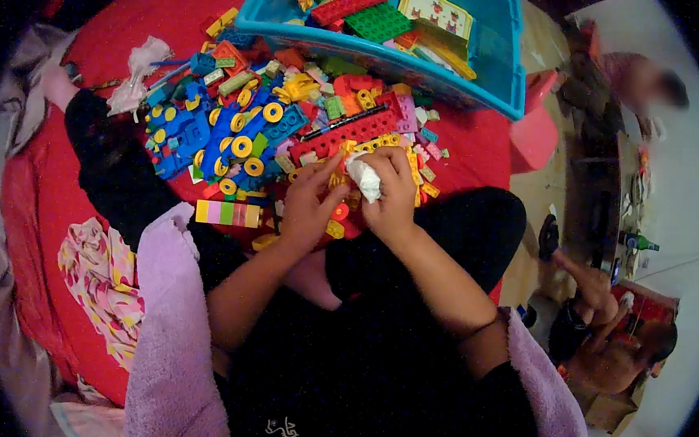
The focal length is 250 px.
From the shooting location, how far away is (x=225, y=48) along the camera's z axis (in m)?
0.300

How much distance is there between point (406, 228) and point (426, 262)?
5.2cm

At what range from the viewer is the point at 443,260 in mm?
300

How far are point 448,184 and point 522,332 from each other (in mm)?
289

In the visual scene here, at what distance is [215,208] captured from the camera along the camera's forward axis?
32.2cm

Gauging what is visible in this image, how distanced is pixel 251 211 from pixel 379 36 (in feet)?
1.098

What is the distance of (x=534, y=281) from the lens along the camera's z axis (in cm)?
137.5

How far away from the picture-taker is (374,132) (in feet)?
1.157

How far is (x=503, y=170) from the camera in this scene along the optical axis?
451mm

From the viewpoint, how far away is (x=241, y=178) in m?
0.351

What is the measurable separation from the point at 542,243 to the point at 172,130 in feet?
6.162

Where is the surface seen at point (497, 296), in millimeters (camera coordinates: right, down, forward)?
(357, 184, 504)

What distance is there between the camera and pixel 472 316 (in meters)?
0.281

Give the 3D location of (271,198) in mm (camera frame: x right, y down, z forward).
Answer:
(-121, -32, 376)

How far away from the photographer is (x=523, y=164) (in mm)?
747

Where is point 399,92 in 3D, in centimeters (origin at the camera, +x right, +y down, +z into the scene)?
(7.9, -20.3, 35.8)

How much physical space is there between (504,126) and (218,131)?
0.542 metres
